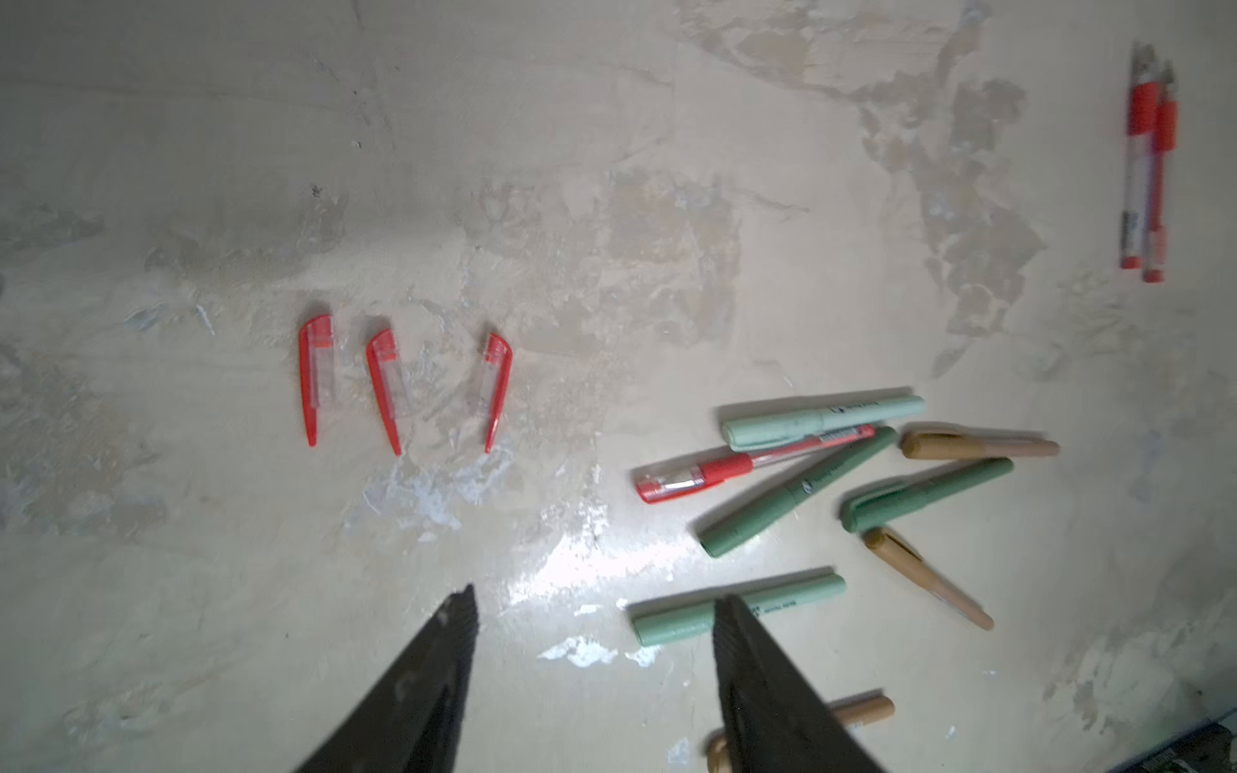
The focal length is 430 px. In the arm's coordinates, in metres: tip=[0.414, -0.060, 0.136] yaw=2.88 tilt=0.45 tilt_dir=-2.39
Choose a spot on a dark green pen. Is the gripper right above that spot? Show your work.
Dark green pen: at (775, 503)
Going straight down, the gripper lands at: (527, 462)
Error right in the image ≈ 0.137 m
Error up in the image ≈ -0.029 m
Image right, in the arm's axes = (cos(yaw), sin(yaw)) = (cos(2.88), sin(2.88)) = (-0.966, 0.259)
Image up, in the arm's axes = (-sin(yaw), cos(yaw)) = (-0.259, -0.966)
Move = error right * image right + error up * image up = 0.137 * (-0.966, 0.259) + (-0.029) * (-0.259, -0.966) = (-0.125, 0.063) m
Target = tip + move = (0.414, -0.060) + (-0.125, 0.063) = (0.289, 0.003) m
Distance to move = sqrt((-0.125)^2 + 0.063^2) = 0.140 m
Lined up (within 0.02 m)? 0.140 >= 0.02, so no
